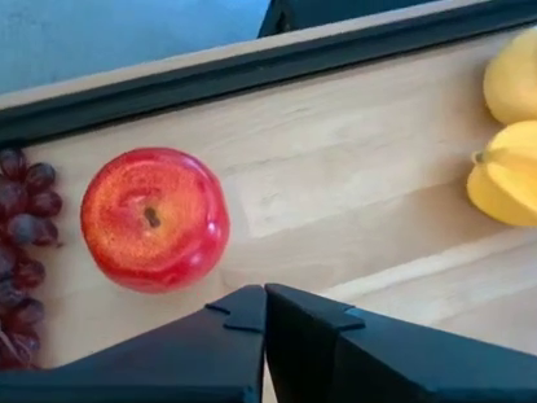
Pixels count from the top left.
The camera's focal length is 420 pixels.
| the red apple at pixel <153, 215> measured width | 7 centimeters |
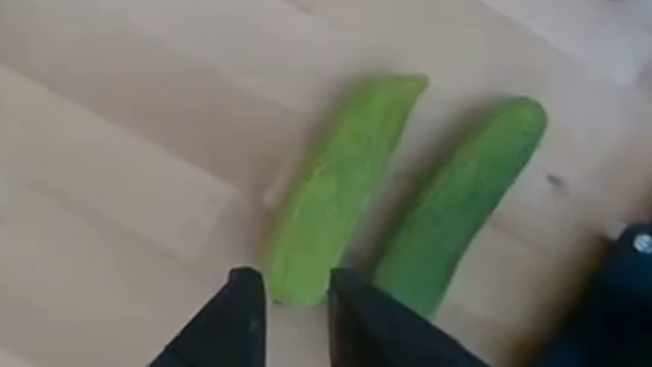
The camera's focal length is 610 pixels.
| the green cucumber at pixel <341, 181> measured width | 3 centimeters |
